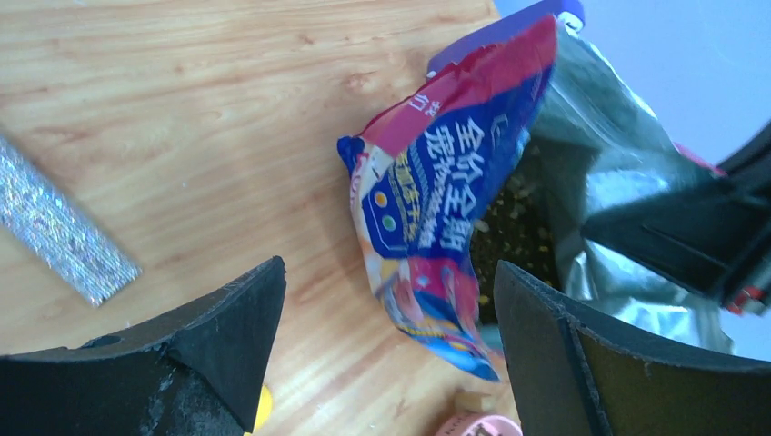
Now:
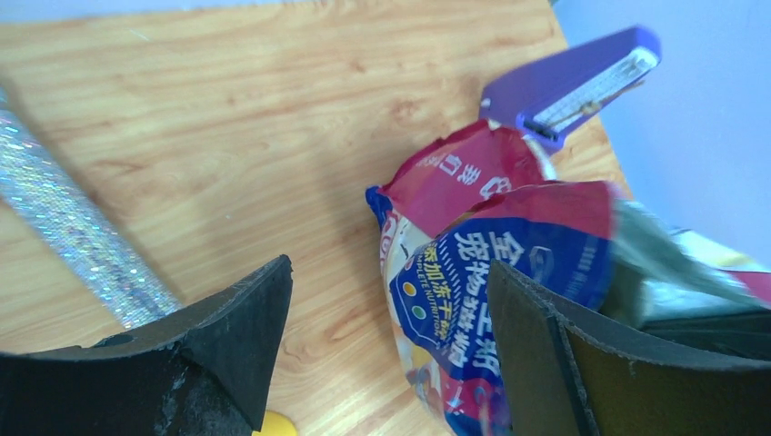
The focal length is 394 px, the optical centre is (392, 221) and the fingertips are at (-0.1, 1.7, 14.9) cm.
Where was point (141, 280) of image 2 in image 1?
[96, 249]
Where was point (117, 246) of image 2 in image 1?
[67, 215]
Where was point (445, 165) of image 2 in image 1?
[414, 103]
